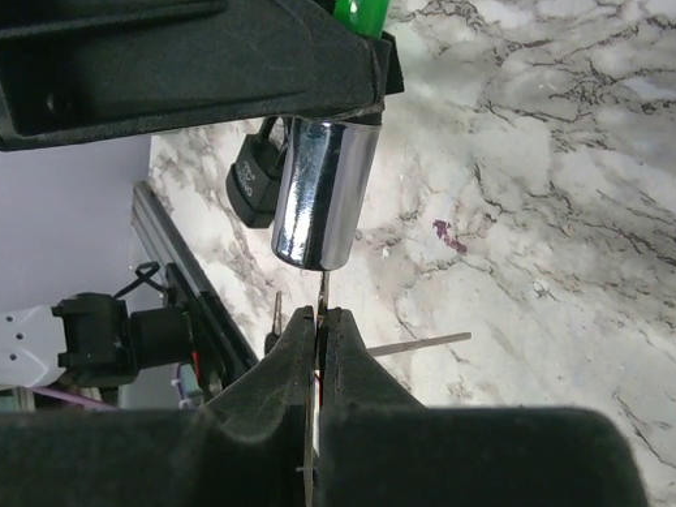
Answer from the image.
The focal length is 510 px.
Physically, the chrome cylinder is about 3.8 cm in length.
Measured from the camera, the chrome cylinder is 12.1 cm away.
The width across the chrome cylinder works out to 2.1 cm.
